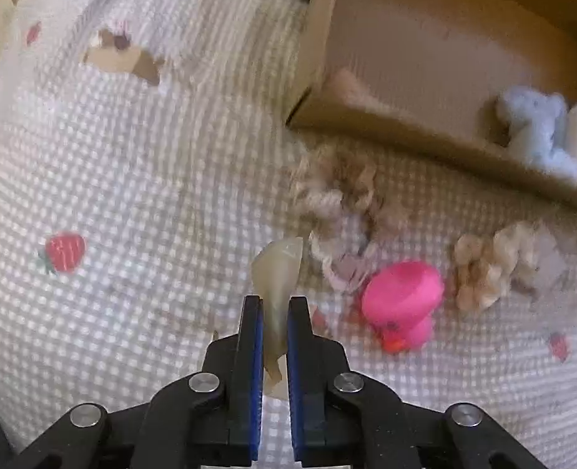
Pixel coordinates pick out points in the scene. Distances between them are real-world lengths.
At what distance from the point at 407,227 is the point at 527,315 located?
0.116m

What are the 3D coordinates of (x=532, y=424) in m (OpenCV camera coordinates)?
(0.170, 0.135, 0.204)

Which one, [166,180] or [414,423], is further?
[166,180]

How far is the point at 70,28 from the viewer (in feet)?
0.740

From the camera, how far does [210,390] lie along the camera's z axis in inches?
3.11

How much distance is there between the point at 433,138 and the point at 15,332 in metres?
0.243

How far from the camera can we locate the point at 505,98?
25.4 centimetres

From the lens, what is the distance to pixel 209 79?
23.9 centimetres

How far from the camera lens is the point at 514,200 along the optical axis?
24.2 cm

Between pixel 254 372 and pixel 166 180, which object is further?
pixel 166 180

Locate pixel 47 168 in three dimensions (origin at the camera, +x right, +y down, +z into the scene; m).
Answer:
(-0.147, -0.038, 0.200)

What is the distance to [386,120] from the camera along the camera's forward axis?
0.170 m

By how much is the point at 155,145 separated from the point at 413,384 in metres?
0.207

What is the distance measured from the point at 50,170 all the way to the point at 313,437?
0.213 m

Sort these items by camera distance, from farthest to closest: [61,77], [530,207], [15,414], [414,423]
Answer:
[530,207], [61,77], [15,414], [414,423]

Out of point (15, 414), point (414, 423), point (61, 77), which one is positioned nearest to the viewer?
point (414, 423)

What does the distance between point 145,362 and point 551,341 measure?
0.270 m

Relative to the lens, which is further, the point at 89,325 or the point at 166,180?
the point at 166,180

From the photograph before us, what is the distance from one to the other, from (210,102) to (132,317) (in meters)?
0.132

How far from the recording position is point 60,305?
0.581 feet

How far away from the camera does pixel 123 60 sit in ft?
0.732

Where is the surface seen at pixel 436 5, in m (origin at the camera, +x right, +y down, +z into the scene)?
(0.123, -0.182, 0.256)

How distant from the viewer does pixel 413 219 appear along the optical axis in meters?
0.229
